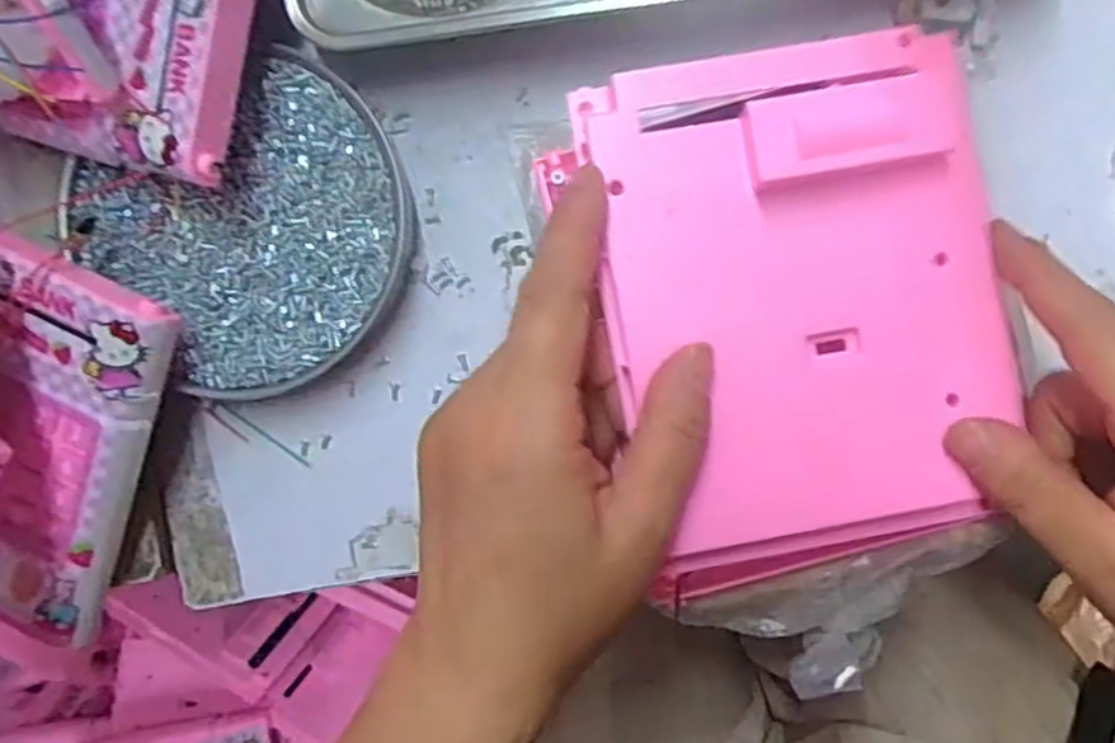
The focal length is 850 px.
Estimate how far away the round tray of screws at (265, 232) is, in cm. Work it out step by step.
Endpoints: (76, 262), (363, 101)
True size ~ 13.1 cm
Apparent size = sqrt((363 - 76)**2 + (262 - 101)**2) = 329 px
Distance from the camera = focal length * true size / apparent size = 850 * 13.1 / 329 = 33.8 cm
